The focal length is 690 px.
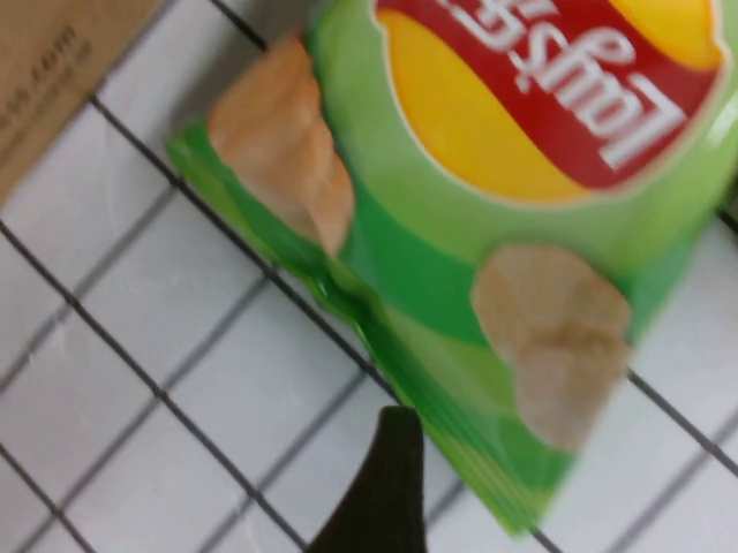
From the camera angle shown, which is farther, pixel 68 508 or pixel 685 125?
pixel 68 508

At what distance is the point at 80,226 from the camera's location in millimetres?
223

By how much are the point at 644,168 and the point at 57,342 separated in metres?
0.177

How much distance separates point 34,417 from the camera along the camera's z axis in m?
0.219

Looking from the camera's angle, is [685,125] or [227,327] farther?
[227,327]

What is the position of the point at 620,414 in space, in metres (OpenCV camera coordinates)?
(0.070, 0.035, 0.191)

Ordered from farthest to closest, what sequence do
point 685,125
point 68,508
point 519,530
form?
point 68,508
point 519,530
point 685,125

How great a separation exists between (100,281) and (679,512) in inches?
7.11

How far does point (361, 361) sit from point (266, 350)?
0.029 meters

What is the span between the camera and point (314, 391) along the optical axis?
0.674 ft

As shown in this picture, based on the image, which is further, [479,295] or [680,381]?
[680,381]

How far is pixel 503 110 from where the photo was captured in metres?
0.155

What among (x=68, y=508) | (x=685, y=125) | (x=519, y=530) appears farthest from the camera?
(x=68, y=508)

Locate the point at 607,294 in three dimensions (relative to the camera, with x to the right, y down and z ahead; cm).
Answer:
(5.4, 0.2, 15.5)

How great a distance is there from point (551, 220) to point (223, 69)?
0.400 feet

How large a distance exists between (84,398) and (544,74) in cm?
16.3

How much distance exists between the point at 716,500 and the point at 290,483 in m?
0.116

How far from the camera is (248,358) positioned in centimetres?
21.0

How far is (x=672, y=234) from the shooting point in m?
0.153

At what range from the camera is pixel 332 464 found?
0.202 meters

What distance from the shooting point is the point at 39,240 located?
0.225 m

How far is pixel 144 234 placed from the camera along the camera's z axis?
0.220 metres

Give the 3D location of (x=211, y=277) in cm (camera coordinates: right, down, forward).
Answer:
(-4.7, -0.3, 21.4)
